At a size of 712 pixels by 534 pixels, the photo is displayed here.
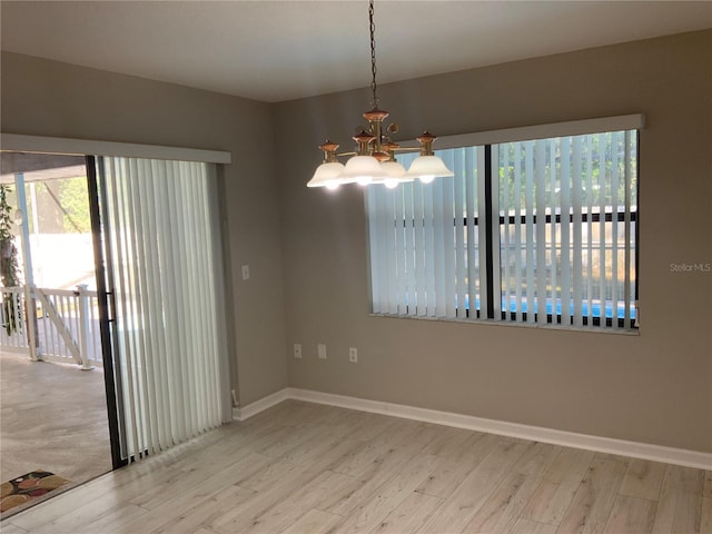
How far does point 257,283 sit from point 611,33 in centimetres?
298

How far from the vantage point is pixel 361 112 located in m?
4.14

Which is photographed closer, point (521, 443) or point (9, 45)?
point (9, 45)

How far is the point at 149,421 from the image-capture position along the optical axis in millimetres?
3670

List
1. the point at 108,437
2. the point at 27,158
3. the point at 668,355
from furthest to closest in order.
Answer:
the point at 27,158, the point at 108,437, the point at 668,355

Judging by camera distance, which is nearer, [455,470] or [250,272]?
[455,470]

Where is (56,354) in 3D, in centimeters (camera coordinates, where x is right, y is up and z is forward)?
(-342, -100, 628)

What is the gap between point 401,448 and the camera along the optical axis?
3674 millimetres

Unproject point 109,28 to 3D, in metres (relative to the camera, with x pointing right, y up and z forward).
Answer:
(-1.15, 1.12, 2.57)

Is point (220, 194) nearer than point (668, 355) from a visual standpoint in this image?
No

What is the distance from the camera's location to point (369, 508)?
2938 millimetres

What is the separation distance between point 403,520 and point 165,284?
2150mm

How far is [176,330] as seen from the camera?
3.84 meters

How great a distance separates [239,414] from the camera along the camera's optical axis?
4.31 m

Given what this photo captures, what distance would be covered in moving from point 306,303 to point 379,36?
7.83ft

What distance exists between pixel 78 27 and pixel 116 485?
2.54m

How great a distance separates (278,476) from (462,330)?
159 centimetres

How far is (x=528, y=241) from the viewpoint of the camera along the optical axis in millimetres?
3648

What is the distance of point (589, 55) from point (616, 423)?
7.44ft

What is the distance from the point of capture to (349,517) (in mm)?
2857

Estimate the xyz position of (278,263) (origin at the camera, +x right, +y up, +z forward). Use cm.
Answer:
(-66, 3, 467)

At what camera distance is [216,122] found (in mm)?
4027

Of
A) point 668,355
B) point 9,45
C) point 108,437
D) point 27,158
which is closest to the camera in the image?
point 9,45
